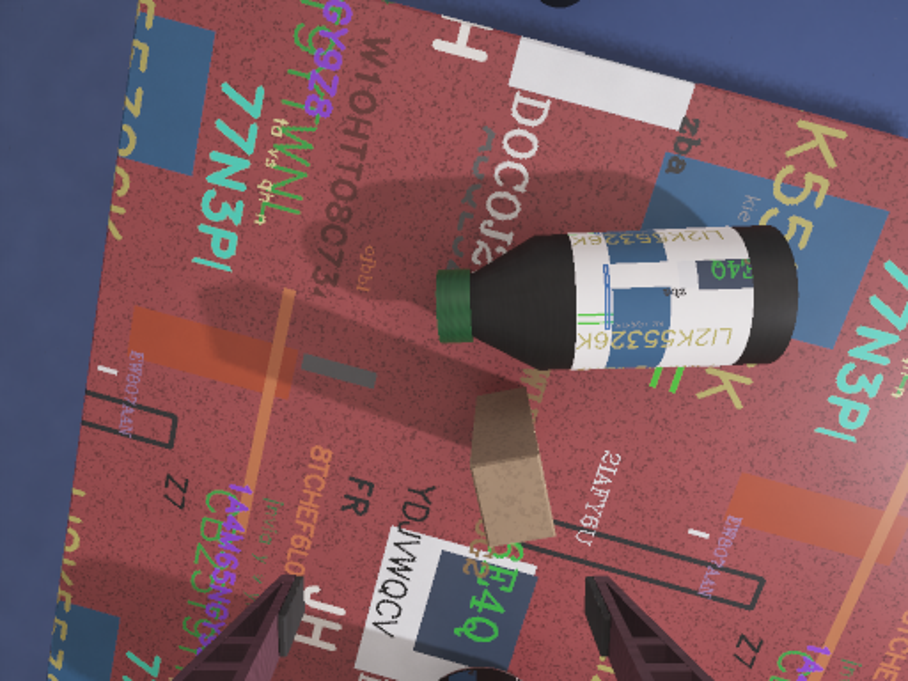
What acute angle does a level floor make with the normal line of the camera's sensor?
about 78°
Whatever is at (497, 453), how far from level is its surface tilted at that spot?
about 89°
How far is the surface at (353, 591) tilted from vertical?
about 90°
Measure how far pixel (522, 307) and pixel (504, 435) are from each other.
about 0.047 m
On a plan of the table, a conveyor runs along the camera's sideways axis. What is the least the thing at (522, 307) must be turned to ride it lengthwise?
about 3°
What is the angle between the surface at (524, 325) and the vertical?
about 58°
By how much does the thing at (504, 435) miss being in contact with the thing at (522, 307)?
about 0.015 m
